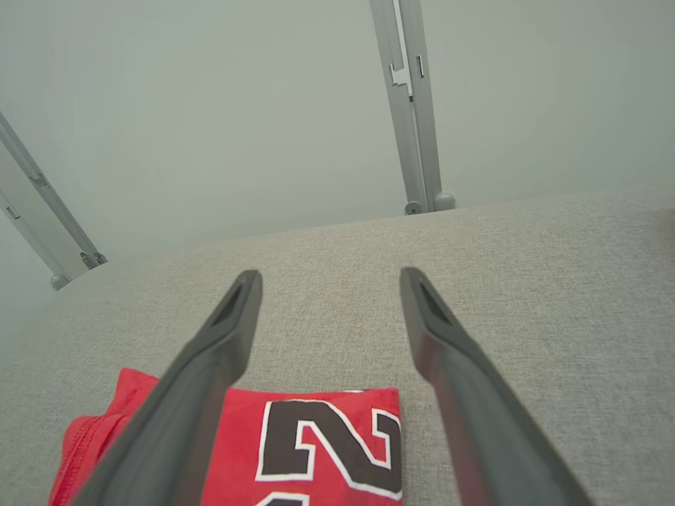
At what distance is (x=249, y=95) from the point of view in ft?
2.009

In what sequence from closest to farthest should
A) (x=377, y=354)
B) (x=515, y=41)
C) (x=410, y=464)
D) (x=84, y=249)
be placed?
(x=410, y=464)
(x=377, y=354)
(x=515, y=41)
(x=84, y=249)

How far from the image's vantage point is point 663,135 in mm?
493

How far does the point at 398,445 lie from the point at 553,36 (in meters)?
0.544

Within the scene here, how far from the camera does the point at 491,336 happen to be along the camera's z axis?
234 millimetres

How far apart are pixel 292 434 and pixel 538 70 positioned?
1.845ft

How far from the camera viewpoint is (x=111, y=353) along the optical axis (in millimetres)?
327

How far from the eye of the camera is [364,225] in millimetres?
416

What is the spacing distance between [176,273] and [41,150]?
0.684 metres

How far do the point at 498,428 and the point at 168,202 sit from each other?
0.874 metres

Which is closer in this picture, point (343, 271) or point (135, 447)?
point (135, 447)

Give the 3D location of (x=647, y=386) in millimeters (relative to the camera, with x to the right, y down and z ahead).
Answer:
(164, 71, 185)

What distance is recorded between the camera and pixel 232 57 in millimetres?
574

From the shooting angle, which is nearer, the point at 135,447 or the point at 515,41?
the point at 135,447

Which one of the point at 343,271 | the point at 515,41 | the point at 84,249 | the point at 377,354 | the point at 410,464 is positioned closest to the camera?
the point at 410,464

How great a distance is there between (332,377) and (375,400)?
58mm

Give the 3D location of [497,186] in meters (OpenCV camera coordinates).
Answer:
(0.278, -0.116, 0.617)

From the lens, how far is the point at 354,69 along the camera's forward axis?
21.81 inches

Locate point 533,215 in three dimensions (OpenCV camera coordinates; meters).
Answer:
(0.190, -0.037, 0.346)

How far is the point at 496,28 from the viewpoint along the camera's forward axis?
47.3 centimetres

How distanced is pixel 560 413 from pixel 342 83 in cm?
54.4

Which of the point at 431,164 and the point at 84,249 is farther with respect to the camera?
the point at 84,249

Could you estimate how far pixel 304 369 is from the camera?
0.250m
